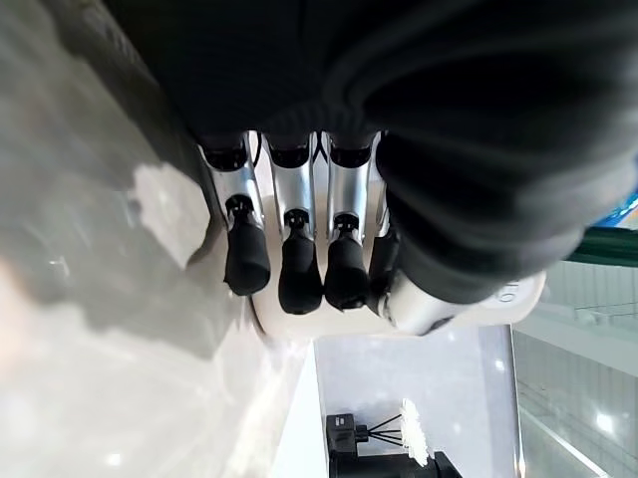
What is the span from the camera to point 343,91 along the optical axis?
6.1cm

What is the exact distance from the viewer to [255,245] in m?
0.12

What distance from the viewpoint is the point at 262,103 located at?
0.228 feet

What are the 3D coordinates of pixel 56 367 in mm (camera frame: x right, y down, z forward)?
(-47, 19, 55)

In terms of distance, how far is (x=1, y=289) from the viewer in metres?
0.05

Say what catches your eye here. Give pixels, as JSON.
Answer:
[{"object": "cup", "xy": [478, 311]}]

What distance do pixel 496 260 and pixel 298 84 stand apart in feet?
0.18

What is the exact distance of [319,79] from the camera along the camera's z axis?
2.37 inches

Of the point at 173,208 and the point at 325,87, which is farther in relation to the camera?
the point at 173,208

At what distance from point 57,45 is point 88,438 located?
2.90 inches

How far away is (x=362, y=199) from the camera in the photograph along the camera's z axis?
128mm

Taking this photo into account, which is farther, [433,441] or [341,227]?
[433,441]

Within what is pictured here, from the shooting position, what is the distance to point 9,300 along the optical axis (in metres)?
0.05

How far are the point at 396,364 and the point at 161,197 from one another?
0.50 meters

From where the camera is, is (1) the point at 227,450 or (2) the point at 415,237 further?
(1) the point at 227,450

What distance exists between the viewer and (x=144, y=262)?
0.08 meters

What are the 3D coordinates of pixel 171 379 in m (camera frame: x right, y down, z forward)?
(-0.045, 0.036, 0.091)

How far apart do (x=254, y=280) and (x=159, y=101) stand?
6.0cm
